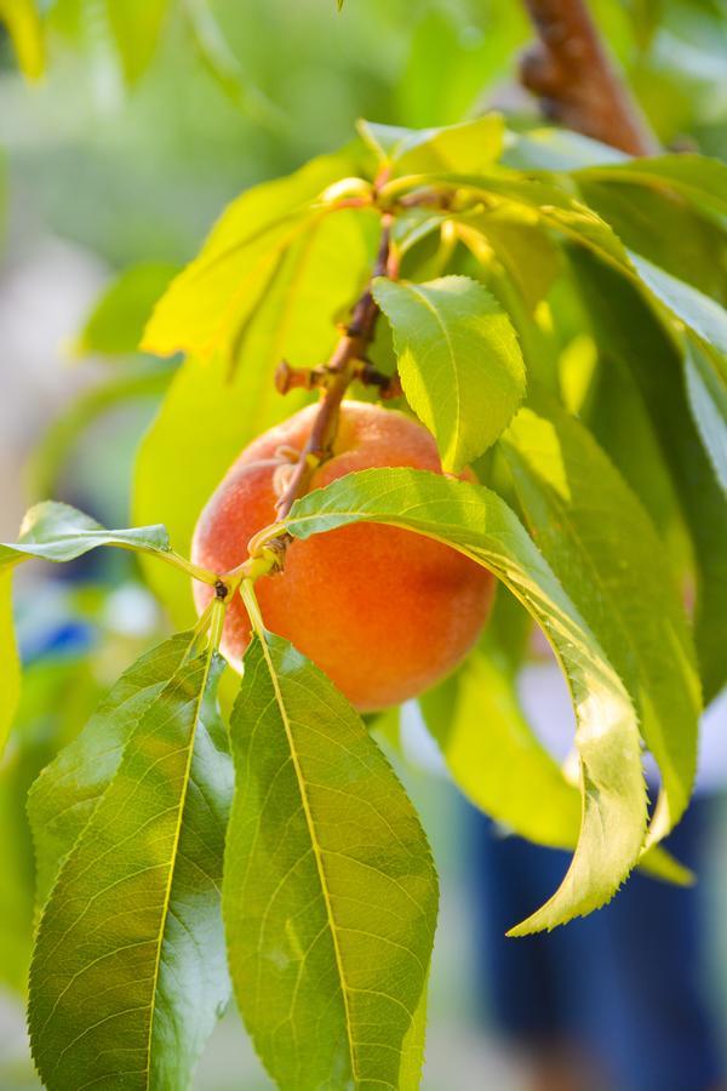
Query: Does a 10 centimeters opening suffice to grasp the red blushed peach seen at <348, 569> across its width?
Result: yep
